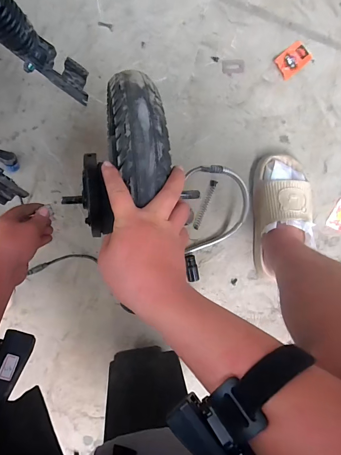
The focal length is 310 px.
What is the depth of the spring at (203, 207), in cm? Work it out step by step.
Edges: (214, 180), (194, 229)
Physical size ≈ 12.4 cm
Size in the image = sqrt((214 - 194)^2 + (229 - 180)^2) = 53 px
Distance from the camera = focal length * physical size / size in the image = 310 * 12.4 / 53 = 72.5 cm
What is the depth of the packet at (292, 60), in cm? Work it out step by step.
Edges: (278, 70), (306, 49)
Physical size ≈ 7.7 cm
Size in the image = sqrt((306 - 278)^2 + (70 - 49)^2) = 35 px
Distance from the camera = focal length * physical size / size in the image = 310 * 7.7 / 35 = 68.2 cm
